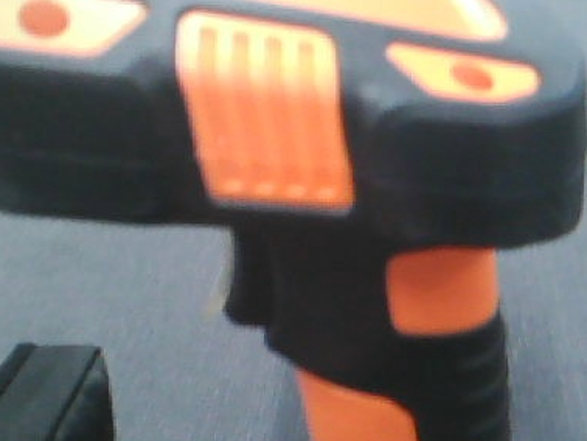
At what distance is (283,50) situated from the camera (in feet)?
0.358

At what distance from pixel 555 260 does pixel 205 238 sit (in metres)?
0.163

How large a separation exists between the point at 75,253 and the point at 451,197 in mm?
299

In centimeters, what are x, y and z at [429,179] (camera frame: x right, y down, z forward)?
(2.0, -0.6, 11.0)

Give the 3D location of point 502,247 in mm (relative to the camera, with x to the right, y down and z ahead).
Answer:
(32, 4, 116)

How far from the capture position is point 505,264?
0.319 m

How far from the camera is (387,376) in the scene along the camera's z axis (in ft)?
0.495

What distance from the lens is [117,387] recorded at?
0.298 metres

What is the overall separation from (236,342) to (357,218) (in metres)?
0.199

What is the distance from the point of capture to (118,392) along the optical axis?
0.296m

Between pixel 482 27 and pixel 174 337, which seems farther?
pixel 174 337

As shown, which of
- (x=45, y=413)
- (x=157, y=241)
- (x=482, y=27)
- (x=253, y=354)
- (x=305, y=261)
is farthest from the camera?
(x=157, y=241)

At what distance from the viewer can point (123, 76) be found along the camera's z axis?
0.104 metres

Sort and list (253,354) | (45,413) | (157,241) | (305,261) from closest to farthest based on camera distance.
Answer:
(45,413), (305,261), (253,354), (157,241)

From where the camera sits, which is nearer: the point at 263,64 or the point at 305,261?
the point at 263,64

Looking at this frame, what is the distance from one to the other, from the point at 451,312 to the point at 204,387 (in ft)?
0.536

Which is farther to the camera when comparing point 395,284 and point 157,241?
point 157,241

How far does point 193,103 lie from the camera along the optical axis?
10.8 centimetres

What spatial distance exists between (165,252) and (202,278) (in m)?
0.032

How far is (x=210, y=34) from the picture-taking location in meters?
0.109

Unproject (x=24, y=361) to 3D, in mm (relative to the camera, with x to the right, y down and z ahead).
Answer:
(-34, 18, 103)

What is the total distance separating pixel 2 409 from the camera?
3.67 inches

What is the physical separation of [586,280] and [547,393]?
0.064 metres
